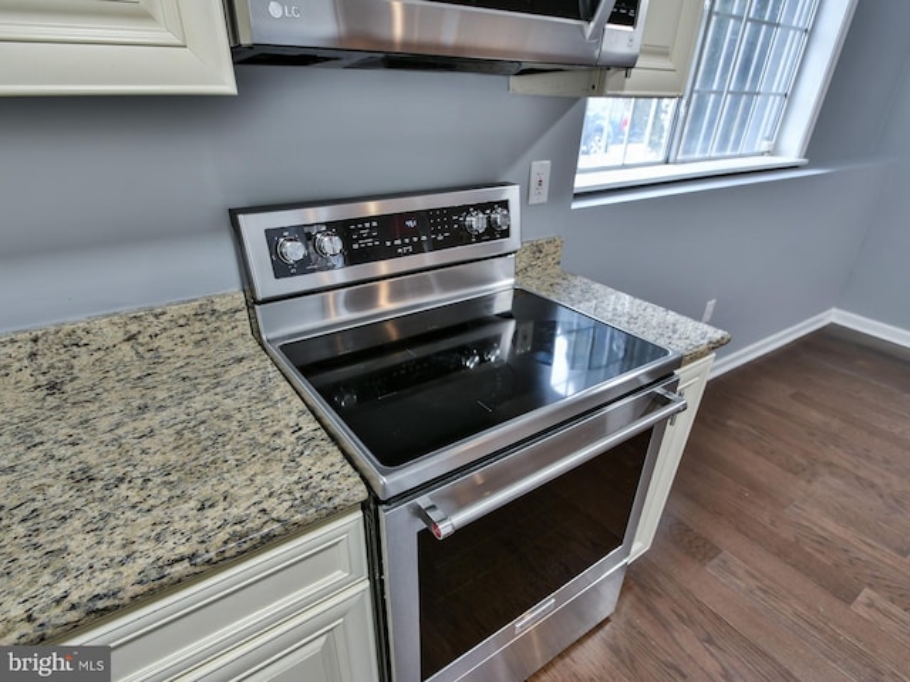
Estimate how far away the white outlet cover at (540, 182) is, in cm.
138.1
